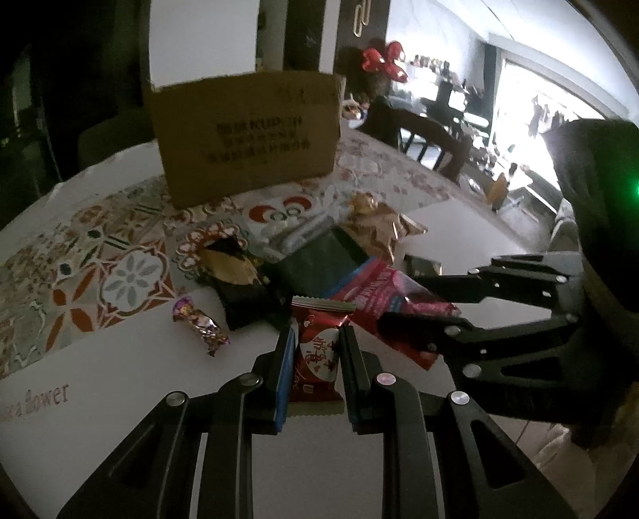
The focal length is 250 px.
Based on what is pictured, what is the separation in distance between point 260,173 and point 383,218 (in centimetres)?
16.7

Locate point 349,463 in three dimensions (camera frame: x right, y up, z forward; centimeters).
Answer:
(2.0, -11.6, 11.4)

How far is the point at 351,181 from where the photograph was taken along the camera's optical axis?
0.339 meters

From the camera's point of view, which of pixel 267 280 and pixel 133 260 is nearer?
pixel 267 280

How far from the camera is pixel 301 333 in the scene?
0.122 metres

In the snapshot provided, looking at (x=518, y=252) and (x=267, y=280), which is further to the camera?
(x=518, y=252)

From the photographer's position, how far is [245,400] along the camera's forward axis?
0.226 feet

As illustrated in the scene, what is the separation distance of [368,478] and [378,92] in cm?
305.4

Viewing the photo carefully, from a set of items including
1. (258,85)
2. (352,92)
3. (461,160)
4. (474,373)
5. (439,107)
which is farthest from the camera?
(439,107)

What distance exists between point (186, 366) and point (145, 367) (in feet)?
0.116

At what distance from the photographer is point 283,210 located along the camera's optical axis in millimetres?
273

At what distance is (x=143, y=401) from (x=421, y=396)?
0.171 m

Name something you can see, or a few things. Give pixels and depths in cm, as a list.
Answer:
- red wafer (318, 351): 11.3 cm

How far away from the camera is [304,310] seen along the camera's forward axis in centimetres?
13.3

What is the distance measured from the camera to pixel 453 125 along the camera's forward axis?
2758 millimetres

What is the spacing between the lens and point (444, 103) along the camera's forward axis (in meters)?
2.607

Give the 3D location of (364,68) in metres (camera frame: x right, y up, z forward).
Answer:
(0.511, 2.150, 1.911)

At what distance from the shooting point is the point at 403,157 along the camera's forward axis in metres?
0.439
